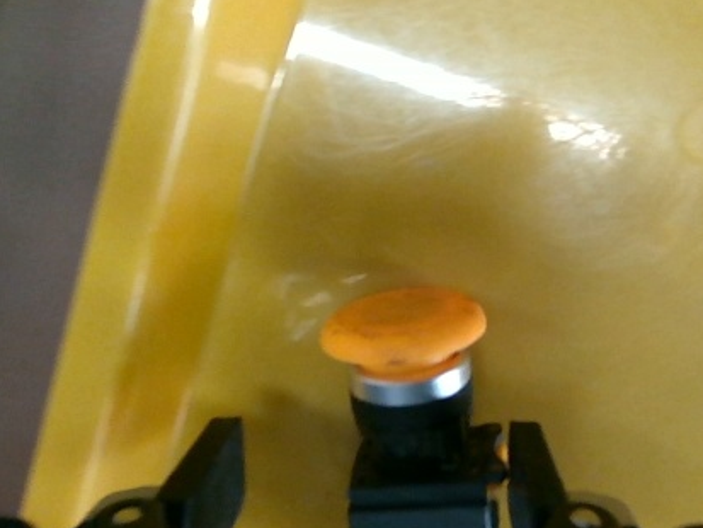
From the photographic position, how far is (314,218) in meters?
0.173

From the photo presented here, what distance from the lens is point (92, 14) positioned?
171mm

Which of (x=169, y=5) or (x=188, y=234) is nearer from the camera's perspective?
(x=169, y=5)

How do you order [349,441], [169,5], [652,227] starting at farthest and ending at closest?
[349,441] > [652,227] > [169,5]

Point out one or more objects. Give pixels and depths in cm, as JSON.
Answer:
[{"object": "yellow-orange button", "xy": [405, 390], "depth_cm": 15.2}]

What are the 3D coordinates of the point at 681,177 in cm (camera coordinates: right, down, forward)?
(8.4, -2.2, 15.9)

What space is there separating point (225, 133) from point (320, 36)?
0.113 feet

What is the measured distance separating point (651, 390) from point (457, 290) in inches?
2.31

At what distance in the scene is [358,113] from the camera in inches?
6.55

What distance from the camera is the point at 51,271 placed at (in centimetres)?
18.6

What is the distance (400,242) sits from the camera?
172mm

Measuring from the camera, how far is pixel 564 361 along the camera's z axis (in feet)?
0.565

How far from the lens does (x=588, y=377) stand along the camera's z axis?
172 mm

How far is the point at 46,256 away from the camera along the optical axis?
0.186m

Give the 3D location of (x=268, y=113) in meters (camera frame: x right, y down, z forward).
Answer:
(-0.021, -0.038, 0.168)

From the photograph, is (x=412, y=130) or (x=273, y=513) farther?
(x=273, y=513)

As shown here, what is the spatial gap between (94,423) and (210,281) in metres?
0.042

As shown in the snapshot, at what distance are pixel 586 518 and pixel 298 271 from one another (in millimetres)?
94
